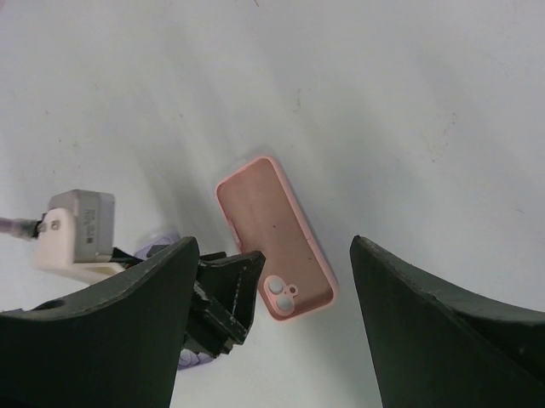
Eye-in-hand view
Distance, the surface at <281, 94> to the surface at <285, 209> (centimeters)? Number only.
10.6

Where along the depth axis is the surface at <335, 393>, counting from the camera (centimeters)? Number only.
30.5

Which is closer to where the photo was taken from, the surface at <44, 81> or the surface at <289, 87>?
surface at <289, 87>

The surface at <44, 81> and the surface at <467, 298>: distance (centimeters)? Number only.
58.1

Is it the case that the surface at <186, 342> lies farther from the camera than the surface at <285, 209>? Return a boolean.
False

